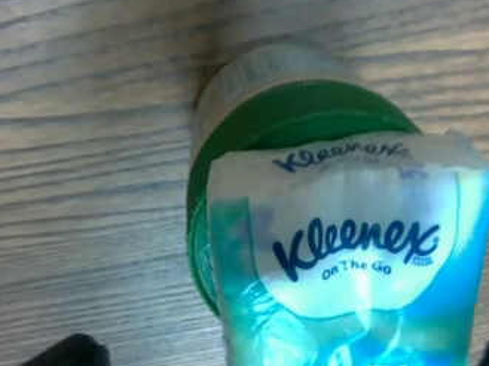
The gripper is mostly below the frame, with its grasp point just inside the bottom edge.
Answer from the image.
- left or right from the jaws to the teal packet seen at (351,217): Right.
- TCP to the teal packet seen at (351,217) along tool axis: 0.6cm.
